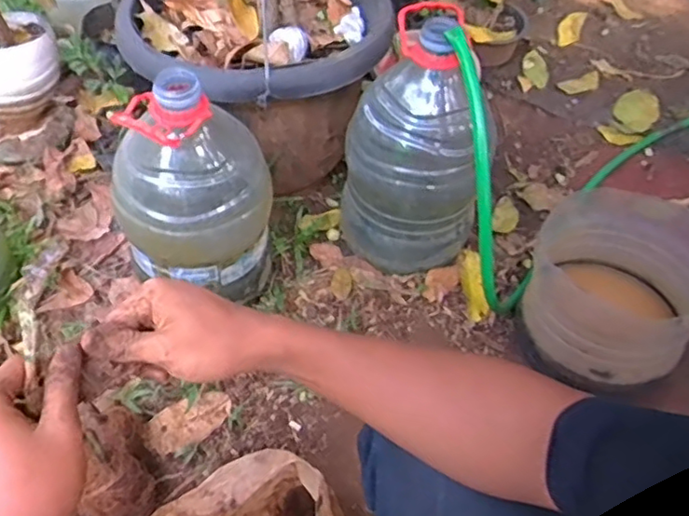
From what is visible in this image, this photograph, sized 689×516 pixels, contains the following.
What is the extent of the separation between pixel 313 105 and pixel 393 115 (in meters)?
0.204

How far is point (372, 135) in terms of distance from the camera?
3.121 feet

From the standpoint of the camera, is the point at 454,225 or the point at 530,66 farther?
the point at 530,66

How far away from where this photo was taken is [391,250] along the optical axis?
109.4 cm

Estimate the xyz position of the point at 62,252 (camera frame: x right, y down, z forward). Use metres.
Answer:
(-0.549, -0.010, 1.150)

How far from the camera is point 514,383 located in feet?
1.443

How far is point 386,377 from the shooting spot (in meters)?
0.446

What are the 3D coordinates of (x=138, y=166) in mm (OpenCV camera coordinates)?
(-285, -127, 822)

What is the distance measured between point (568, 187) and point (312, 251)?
594 millimetres

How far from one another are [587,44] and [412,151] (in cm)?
108.9

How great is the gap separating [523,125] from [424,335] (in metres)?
0.664

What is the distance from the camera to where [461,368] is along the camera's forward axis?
444 mm

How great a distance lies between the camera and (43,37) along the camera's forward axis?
4.200 feet

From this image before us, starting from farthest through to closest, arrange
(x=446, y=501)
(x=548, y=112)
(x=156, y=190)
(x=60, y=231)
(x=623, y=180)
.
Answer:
1. (x=548, y=112)
2. (x=623, y=180)
3. (x=60, y=231)
4. (x=156, y=190)
5. (x=446, y=501)

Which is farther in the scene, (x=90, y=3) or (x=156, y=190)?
(x=90, y=3)

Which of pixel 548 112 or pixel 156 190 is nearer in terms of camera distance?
pixel 156 190

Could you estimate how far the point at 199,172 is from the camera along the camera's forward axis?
83.9cm

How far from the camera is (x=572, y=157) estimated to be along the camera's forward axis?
1.422 meters

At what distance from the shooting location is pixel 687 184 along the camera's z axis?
4.404 ft

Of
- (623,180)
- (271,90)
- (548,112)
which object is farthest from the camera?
(548,112)

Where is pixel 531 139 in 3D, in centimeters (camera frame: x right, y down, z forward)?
(44.3, -28.2, 146.6)

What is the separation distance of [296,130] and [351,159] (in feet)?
0.468

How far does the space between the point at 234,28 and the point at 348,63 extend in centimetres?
28.6
